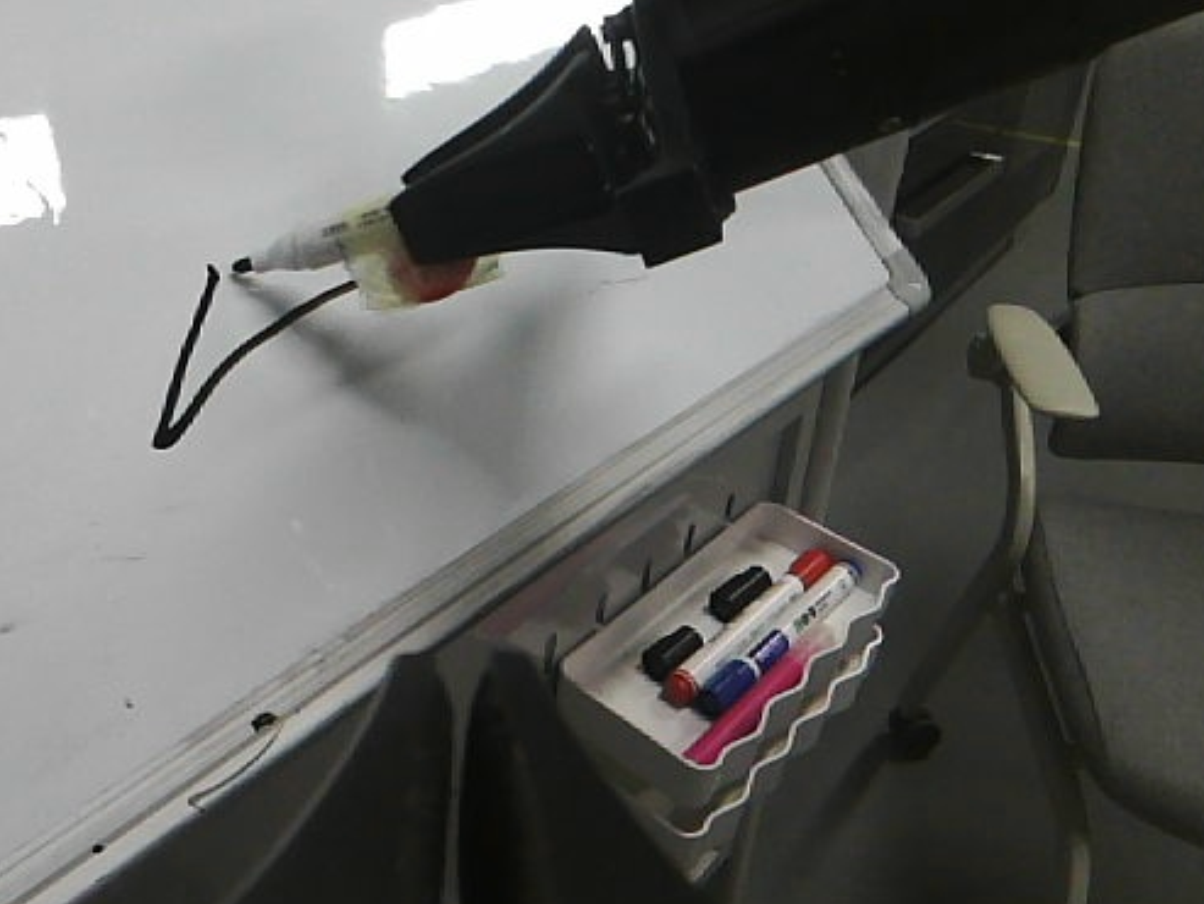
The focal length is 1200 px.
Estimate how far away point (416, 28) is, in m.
0.472
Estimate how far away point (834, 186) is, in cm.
60.0
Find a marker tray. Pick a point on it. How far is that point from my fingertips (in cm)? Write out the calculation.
Where the fingertips would meet: at (456, 740), depth ≈ 11.6 cm
Marker tray: at (636, 734), depth ≈ 53.7 cm
Ahead = object depth − fingertip depth = 53.7 − 11.6 = 42.1 cm
Right of the fingertips ≈ 7.8 cm
Down from the fingertips ≈ 11.6 cm
Total distance = √(ahead² + right² + down²) = √(42.1² + 7.8² + 11.6²) = 44.4 cm
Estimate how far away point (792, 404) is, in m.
0.664
